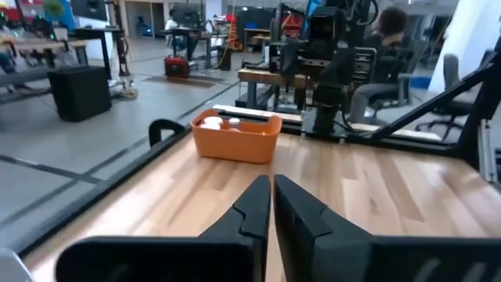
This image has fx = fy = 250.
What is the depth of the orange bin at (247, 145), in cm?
54.5
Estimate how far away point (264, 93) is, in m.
2.175
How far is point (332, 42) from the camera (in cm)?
42.4
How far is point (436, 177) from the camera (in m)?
0.557
